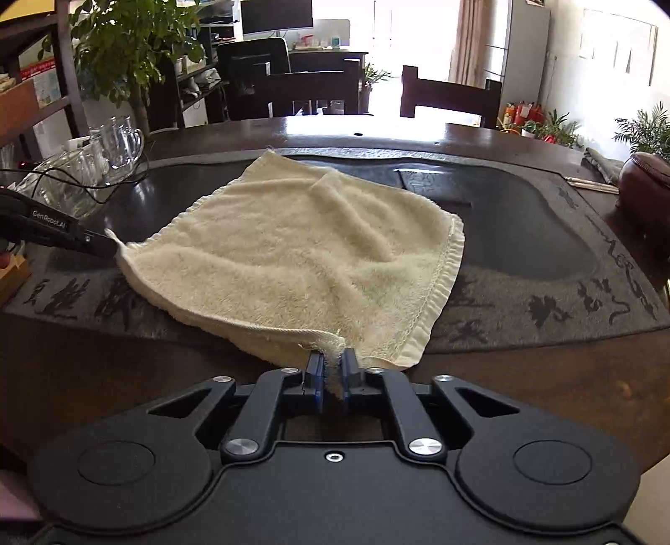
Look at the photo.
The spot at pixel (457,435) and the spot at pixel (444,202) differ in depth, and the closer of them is the spot at pixel (457,435).
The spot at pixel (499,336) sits 0.224 meters from the camera.
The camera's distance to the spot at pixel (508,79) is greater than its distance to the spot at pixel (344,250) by 2.149 meters.
